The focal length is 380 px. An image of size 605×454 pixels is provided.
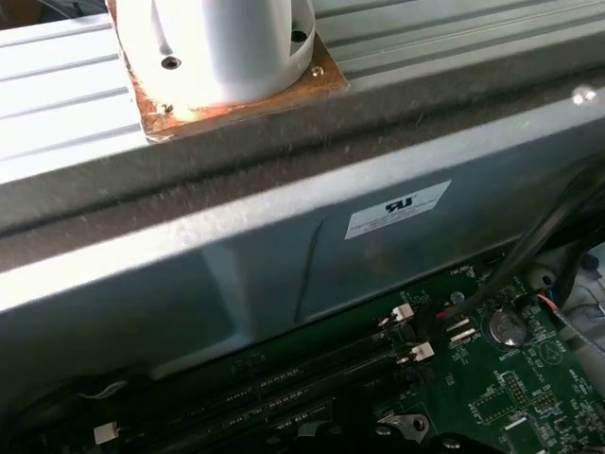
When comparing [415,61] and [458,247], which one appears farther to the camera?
[415,61]

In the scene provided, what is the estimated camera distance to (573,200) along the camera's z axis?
130mm

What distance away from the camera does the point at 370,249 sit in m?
0.128

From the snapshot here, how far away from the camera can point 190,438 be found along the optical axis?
16.8cm

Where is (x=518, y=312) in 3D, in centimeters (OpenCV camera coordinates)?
(12.0, 4.5, 20.7)

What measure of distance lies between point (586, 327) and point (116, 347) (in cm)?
25.7

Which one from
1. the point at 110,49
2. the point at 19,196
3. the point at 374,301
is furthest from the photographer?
the point at 110,49

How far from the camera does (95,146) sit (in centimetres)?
25.9

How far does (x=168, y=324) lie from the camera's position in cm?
12.5

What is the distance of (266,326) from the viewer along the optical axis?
0.542 ft

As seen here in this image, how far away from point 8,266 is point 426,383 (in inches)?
7.32

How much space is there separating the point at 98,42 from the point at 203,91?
0.120 meters

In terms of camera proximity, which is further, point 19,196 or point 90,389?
point 90,389

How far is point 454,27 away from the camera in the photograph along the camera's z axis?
1.110ft

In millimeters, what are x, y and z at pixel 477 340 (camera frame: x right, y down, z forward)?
(94, 58, 199)

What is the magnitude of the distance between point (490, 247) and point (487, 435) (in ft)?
0.324

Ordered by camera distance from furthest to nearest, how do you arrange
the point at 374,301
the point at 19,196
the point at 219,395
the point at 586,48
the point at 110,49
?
the point at 110,49 > the point at 374,301 > the point at 219,395 > the point at 586,48 > the point at 19,196

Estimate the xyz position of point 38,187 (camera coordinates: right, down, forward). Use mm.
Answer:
(-37, -6, 51)

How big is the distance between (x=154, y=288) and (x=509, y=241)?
0.672ft

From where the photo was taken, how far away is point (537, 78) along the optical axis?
7.0cm

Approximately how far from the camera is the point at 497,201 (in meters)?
0.138

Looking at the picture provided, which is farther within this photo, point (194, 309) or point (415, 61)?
point (415, 61)

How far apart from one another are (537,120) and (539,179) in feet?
0.253
